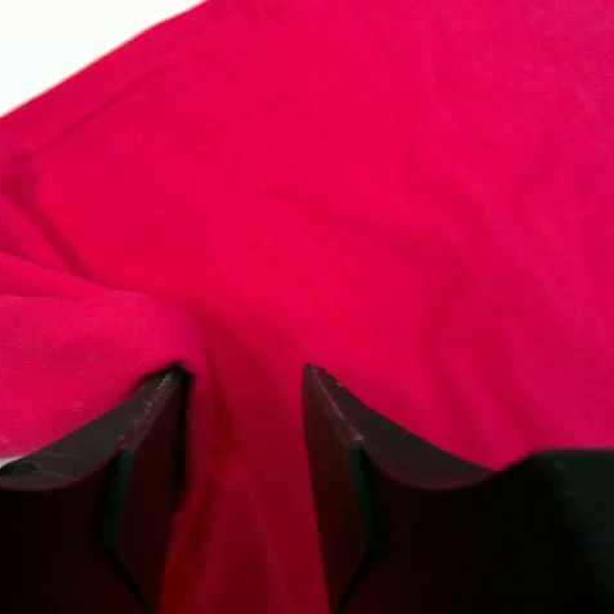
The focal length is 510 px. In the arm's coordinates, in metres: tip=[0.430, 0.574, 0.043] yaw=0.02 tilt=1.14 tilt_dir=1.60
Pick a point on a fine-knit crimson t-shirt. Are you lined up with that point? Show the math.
Fine-knit crimson t-shirt: pixel (395, 195)
Spot straight below the gripper: (244, 384)
Offset right in the image ≈ 0.056 m
Offset up in the image ≈ 0.069 m
Image right, in the arm's axes = (cos(yaw), sin(yaw)) = (cos(0.02), sin(0.02)) = (1.000, 0.020)
Image up, in the arm's axes = (-sin(yaw), cos(yaw)) = (-0.020, 1.000)
Move = offset right × image right + offset up × image up = 0.056 × (1.000, 0.020) + 0.069 × (-0.020, 1.000) = (0.055, 0.070) m
Target = tip + move = (0.430, 0.574) + (0.055, 0.070) = (0.485, 0.644) m
Distance to move = √(0.055² + 0.070²) = 0.089 m
Lined up (within 0.02 m)? 0.089 ≥ 0.02, so no
